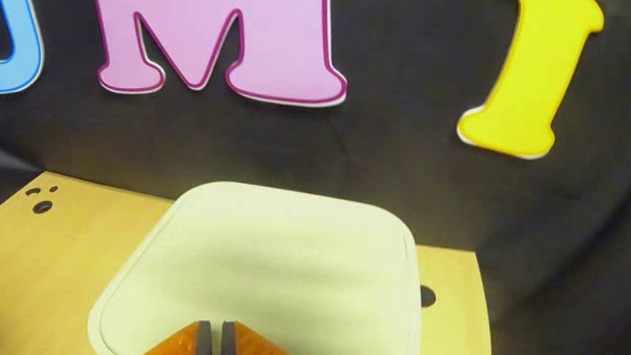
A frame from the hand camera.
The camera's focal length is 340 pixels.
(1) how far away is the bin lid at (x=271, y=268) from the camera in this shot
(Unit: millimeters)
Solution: 197 millimeters.
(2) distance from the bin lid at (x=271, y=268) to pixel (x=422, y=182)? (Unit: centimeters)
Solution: Best guess: 34.7 centimeters.
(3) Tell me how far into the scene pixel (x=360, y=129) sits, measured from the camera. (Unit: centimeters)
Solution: That's 42.9 centimeters.
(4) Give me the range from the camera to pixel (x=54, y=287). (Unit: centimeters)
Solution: Estimated at 39.4 centimeters.
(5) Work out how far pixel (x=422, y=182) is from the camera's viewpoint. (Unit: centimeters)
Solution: Roughly 48.3 centimeters.
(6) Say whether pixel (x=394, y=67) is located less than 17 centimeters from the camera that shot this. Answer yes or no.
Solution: No.
